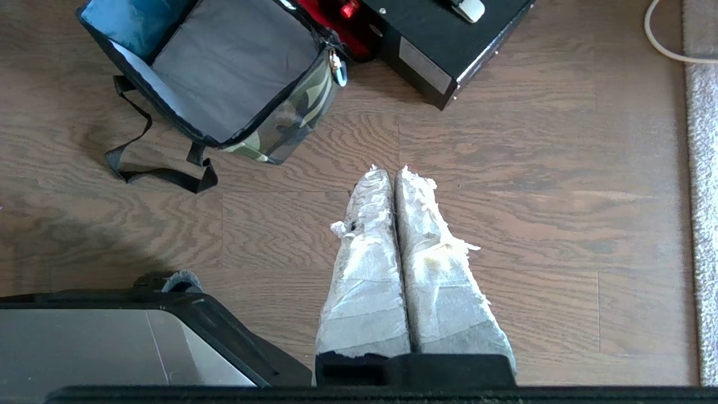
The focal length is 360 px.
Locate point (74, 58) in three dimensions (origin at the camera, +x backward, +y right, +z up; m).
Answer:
(-0.631, -0.504, 0.263)

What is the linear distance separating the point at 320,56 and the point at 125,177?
0.412 meters

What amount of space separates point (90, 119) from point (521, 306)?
791 millimetres

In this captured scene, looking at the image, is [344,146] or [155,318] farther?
[344,146]

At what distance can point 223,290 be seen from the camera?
23.58 inches

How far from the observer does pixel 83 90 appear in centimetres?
62.8

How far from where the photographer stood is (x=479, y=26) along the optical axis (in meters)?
0.447

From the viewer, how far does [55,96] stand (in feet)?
2.068

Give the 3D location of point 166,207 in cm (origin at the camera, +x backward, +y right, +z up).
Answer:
(-61.1, -32.8, -0.1)

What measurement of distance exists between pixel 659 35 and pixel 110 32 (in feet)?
2.735

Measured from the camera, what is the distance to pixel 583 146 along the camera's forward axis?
1.861 feet

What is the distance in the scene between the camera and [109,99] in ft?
2.047

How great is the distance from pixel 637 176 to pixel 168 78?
2.572ft

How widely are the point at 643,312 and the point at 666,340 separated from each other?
0.055 meters

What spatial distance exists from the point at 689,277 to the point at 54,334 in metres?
0.846

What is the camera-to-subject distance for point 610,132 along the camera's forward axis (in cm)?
56.5

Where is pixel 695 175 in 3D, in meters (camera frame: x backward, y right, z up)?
(-0.555, 0.523, 0.050)

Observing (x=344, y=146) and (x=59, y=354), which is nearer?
(x=59, y=354)

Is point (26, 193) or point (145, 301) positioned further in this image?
point (26, 193)

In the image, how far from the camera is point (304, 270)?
1.936 ft

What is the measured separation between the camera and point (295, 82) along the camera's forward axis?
443 mm
